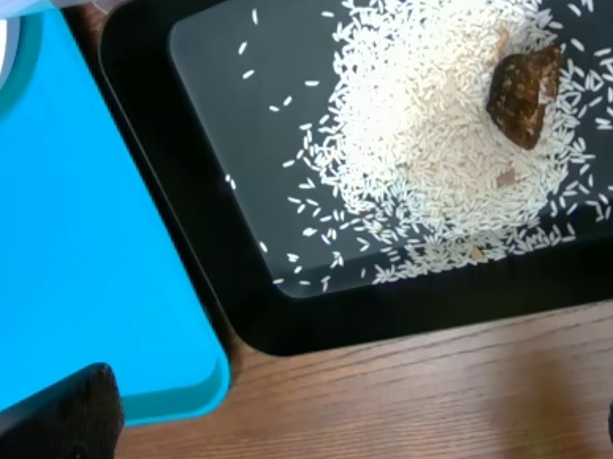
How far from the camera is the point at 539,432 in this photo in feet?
1.00

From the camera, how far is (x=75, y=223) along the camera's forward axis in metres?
0.33

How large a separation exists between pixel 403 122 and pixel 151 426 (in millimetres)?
297

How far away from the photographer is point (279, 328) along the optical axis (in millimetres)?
301

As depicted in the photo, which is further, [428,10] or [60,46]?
[60,46]

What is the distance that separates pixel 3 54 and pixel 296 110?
0.516 ft

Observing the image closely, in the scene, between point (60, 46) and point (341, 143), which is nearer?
point (341, 143)

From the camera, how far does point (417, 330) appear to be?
0.27m

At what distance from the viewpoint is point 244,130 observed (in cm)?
27.1

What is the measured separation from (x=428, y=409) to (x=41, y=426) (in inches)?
11.01

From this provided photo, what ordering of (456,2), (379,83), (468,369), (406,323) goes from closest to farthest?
(456,2) < (379,83) < (406,323) < (468,369)

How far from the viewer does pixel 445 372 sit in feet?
1.00

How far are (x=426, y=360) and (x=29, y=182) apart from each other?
262 millimetres

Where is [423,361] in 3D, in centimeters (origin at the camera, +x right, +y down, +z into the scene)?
(7.1, 7.9, 30.5)

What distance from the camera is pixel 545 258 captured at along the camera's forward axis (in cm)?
25.3

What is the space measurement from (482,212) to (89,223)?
0.766 feet

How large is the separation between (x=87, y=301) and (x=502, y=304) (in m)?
0.26

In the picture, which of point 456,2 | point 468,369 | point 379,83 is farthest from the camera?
point 468,369

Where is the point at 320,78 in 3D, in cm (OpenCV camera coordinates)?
(0.7, -7.3, 24.7)

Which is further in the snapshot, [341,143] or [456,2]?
[341,143]

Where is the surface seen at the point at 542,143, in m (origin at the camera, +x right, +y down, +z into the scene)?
(0.111, -0.040, 0.229)

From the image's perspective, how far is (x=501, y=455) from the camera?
0.32 meters

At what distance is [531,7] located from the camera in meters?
0.21
